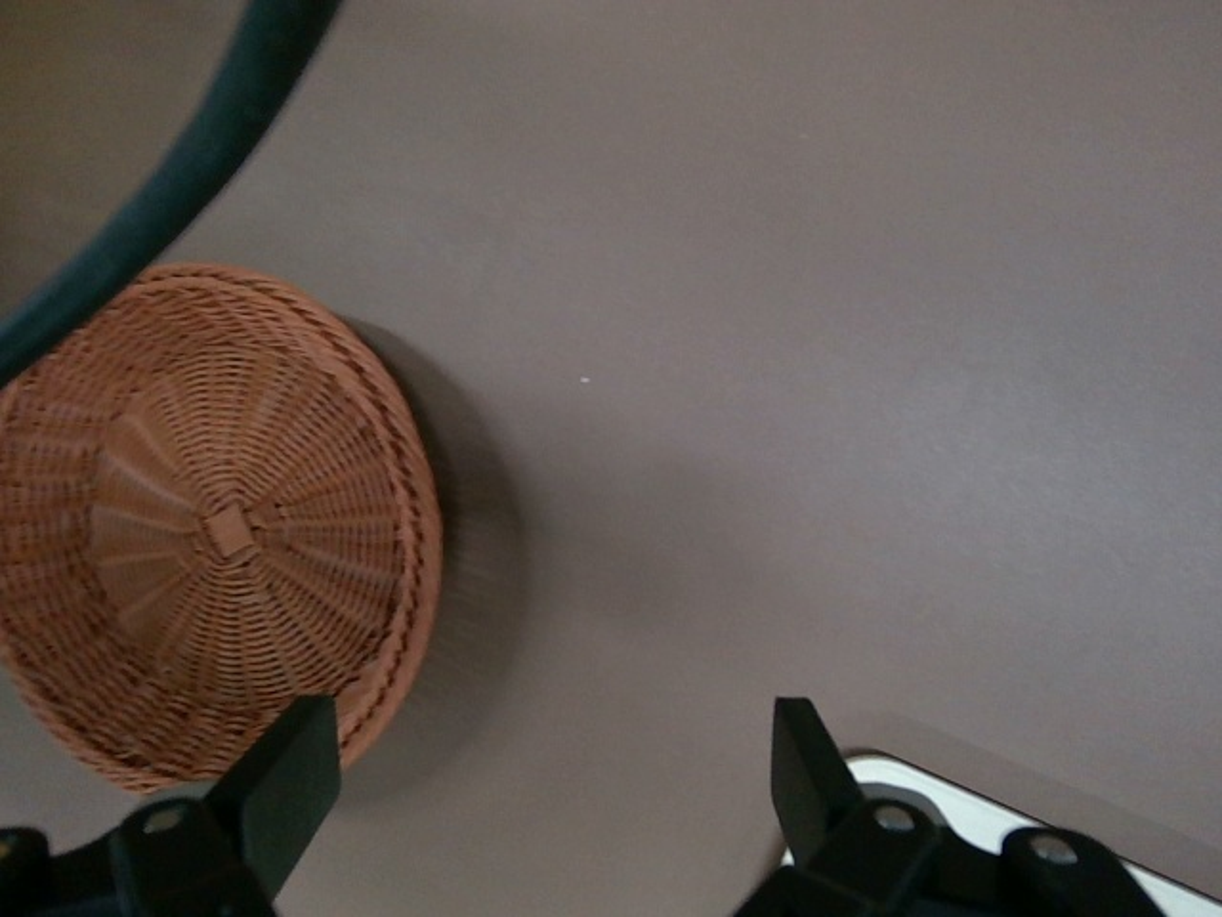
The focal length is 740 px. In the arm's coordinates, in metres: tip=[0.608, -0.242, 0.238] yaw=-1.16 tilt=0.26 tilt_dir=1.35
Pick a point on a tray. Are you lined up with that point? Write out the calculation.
Tray: pixel (974, 818)
Going straight down, the gripper lands at: (685, 561)
Error right in the picture ≈ 0.141 m
Error up in the picture ≈ -0.126 m
Picture right, in the arm's axes = (cos(yaw), sin(yaw)) = (cos(-1.16), sin(-1.16)) = (0.399, -0.917)
Picture up, in the arm's axes = (-sin(yaw), cos(yaw)) = (0.917, 0.399)
Move = error right · picture right + error up · picture up = 0.141 · (0.399, -0.917) + (-0.126) · (0.917, 0.399) = (-0.059, -0.180) m
Target = tip + move = (0.608, -0.242) + (-0.059, -0.180) = (0.549, -0.422) m
Length of the move = √((-0.059)² + (-0.180)²) = 0.189 m
Lined up (within 0.02 m)? 0.189 ≥ 0.02, so no
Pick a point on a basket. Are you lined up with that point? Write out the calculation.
Basket: pixel (203, 524)
Going straight down, the gripper lands at: (685, 561)
Error right in the picture ≈ -0.283 m
Error up in the picture ≈ 0.020 m
Picture right, in the arm's axes = (cos(yaw), sin(yaw)) = (cos(-1.16), sin(-1.16)) = (0.399, -0.917)
Picture up, in the arm's axes = (-sin(yaw), cos(yaw)) = (0.917, 0.399)
Move = error right · picture right + error up · picture up = -0.283 · (0.399, -0.917) + 0.020 · (0.917, 0.399) = (-0.095, 0.267) m
Target = tip + move = (0.608, -0.242) + (-0.095, 0.267) = (0.513, 0.025) m
Length of the move = √((-0.095)² + 0.267²) = 0.283 m
Lined up (within 0.02 m)? 0.283 ≥ 0.02, so no
